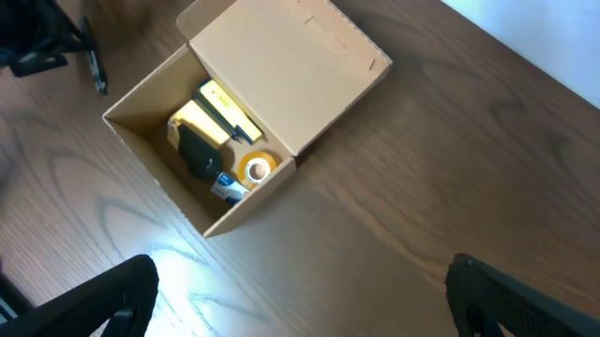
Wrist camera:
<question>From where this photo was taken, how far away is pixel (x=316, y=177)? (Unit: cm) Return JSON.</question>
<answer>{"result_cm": 43.7}</answer>
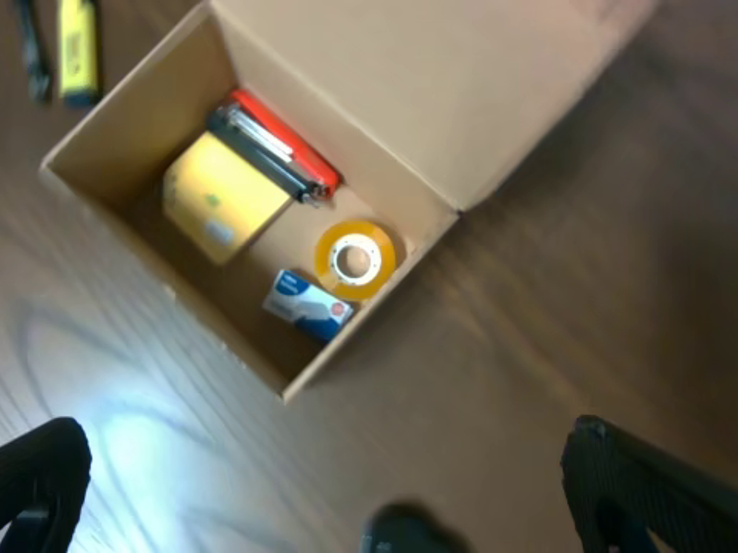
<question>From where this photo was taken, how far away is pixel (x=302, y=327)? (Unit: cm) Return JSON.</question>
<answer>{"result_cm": 33.3}</answer>
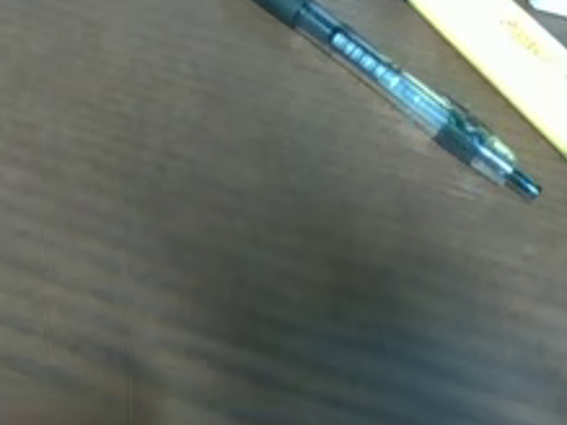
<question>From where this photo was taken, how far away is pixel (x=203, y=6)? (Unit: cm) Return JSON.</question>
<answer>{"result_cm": 25.8}</answer>
